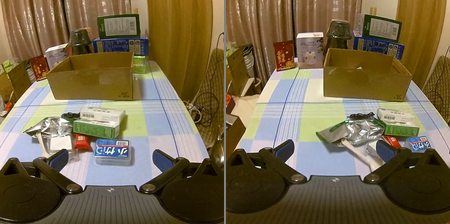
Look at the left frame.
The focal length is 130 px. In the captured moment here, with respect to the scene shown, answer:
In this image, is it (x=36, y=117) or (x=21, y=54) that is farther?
(x=21, y=54)

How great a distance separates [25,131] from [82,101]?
0.248 metres

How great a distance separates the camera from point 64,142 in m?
0.308

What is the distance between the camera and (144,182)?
0.783ft

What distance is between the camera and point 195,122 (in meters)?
0.726

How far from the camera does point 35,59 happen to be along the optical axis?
0.626 m

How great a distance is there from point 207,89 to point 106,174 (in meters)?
0.875

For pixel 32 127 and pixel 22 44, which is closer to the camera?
pixel 32 127

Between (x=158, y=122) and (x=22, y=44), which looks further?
(x=22, y=44)

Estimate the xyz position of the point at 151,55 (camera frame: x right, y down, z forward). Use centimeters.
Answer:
(26.3, -38.3, 78.0)

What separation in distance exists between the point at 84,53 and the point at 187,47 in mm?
697

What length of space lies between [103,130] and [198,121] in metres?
0.706

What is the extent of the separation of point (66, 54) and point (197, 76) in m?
0.952

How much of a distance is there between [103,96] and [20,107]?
426 mm

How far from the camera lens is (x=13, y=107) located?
531 millimetres

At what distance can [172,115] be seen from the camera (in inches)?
15.46

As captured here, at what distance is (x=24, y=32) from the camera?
4.149 feet

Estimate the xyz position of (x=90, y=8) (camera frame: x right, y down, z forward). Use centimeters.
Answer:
(-24.7, -124.7, 116.8)

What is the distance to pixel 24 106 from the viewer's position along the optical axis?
52.6 cm

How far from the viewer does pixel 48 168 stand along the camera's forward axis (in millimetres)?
71

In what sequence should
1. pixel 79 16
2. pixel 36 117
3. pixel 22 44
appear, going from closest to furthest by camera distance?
pixel 36 117 → pixel 79 16 → pixel 22 44

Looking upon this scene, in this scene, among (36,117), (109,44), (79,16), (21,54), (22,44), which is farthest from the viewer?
(21,54)

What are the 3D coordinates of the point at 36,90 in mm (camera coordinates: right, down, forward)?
(-424, -125, 634)
